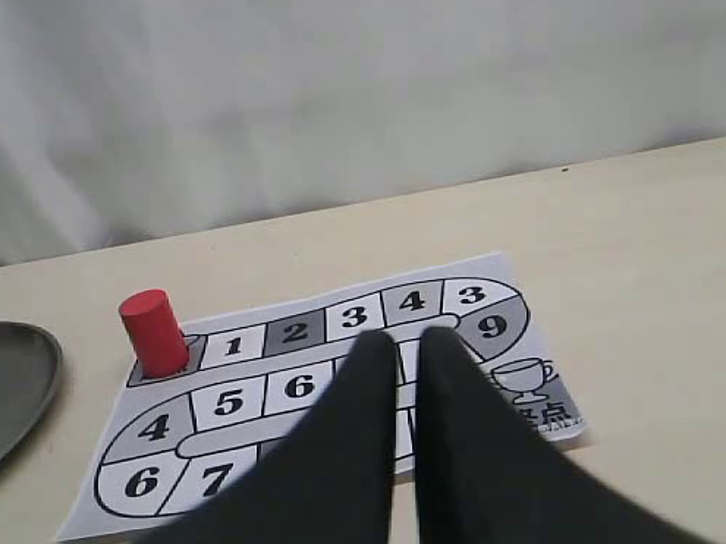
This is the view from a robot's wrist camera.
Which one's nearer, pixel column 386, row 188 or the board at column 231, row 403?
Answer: board at column 231, row 403
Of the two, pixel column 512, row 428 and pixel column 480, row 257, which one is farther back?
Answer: pixel column 480, row 257
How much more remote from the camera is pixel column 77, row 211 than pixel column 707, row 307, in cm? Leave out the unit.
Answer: 27.9
